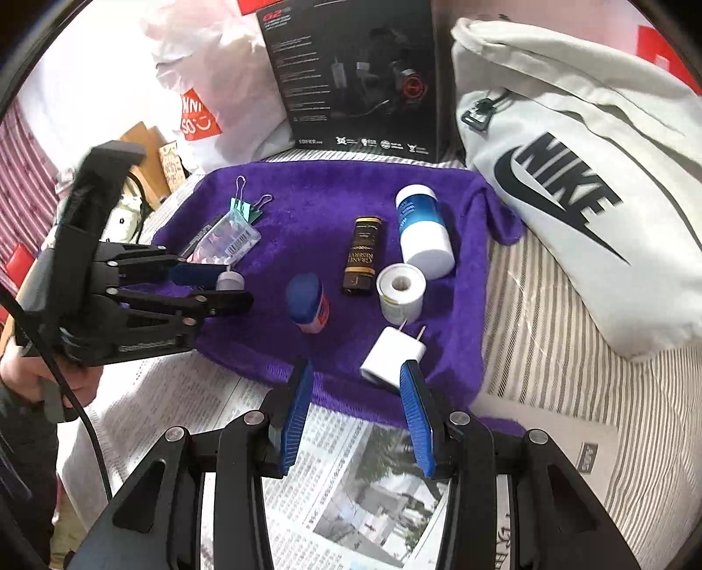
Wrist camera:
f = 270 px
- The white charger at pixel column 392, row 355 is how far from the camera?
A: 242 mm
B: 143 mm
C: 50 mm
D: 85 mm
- B
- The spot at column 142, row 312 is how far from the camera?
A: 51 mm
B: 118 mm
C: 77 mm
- B
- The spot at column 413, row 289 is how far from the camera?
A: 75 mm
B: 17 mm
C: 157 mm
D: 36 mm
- C
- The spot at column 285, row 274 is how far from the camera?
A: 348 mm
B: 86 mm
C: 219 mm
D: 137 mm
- C
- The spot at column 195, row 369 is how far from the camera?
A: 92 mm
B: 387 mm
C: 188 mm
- C
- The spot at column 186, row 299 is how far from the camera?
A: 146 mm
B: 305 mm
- A
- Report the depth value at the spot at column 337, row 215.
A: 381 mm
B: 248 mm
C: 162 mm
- B
